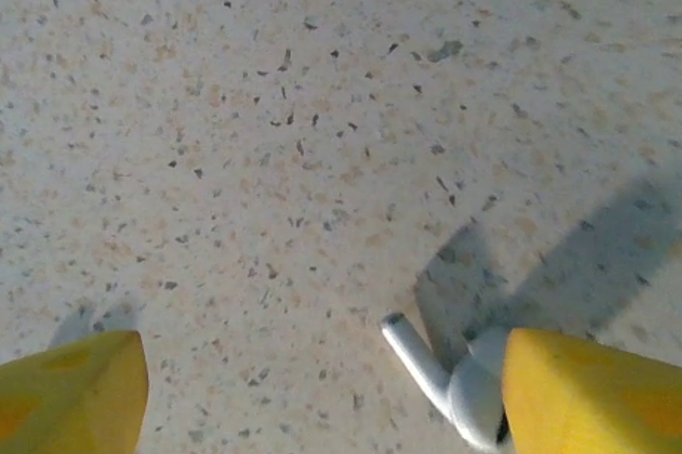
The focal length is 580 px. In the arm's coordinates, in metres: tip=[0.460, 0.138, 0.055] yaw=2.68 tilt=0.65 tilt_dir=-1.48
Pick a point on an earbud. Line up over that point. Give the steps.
Earbud: pixel (473, 404)
Where the gripper would land: (386, 313)
Gap right in the image ≈ 0.019 m
Gap up in the image ≈ -0.016 m
Image right, in the arm's axes = (cos(yaw), sin(yaw)) = (cos(2.68), sin(2.68)) = (-0.895, 0.445)
Image up, in the arm's axes = (-sin(yaw), cos(yaw)) = (-0.445, -0.895)
Move = gap right × image right + gap up × image up = 0.019 × (-0.895, 0.445) + (-0.016) × (-0.445, -0.895) = (-0.010, 0.023) m
Target = tip + move = (0.460, 0.138) + (-0.010, 0.023) = (0.450, 0.161) m
Distance to move = √((-0.010)² + 0.023²) = 0.025 m
Lined up before moving (within 0.02 m)? 0.025 ≥ 0.02, so no
